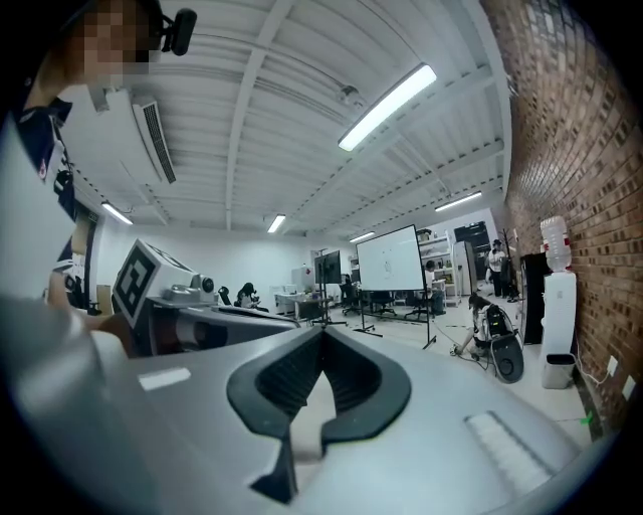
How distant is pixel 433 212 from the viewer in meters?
3.90

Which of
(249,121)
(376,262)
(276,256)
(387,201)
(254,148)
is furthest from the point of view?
(276,256)

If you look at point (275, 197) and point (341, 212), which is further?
point (341, 212)

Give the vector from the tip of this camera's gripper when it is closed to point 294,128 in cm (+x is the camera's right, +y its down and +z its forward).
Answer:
(-37.8, -158.6, 141.7)

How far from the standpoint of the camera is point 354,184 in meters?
2.80

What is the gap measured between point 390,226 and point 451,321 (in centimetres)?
317.5

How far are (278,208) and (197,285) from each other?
3701 mm

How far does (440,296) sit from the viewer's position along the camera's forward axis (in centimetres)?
284.9

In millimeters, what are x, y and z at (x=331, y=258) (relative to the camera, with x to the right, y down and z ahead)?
(104, 103, 3236)

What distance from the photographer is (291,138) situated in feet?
5.50

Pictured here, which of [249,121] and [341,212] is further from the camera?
[341,212]

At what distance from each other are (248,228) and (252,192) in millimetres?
1571

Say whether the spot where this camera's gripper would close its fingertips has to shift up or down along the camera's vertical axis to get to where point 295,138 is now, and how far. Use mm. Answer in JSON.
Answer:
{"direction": "up", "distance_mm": 1557}

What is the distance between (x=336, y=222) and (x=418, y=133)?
10.678 ft

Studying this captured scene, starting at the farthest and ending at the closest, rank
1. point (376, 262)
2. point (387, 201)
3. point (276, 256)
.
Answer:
point (276, 256)
point (387, 201)
point (376, 262)

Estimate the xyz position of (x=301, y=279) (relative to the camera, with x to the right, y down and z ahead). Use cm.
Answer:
(-68.7, 73.3, 419.8)

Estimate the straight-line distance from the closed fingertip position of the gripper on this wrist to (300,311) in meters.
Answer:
3.91

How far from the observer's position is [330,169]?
2.38 meters

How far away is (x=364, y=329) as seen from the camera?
2570 millimetres

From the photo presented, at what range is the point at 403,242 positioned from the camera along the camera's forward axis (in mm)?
1986

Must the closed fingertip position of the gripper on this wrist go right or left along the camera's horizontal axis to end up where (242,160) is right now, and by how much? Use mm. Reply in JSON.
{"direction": "left", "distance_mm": 1244}

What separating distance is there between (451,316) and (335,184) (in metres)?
3.53

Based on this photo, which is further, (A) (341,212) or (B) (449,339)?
(A) (341,212)

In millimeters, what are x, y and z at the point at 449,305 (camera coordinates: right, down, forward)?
(3213, 1358, 3180)

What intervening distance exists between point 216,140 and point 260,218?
2.50 meters

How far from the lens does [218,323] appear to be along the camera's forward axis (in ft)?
0.35

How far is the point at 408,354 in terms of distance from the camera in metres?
0.06
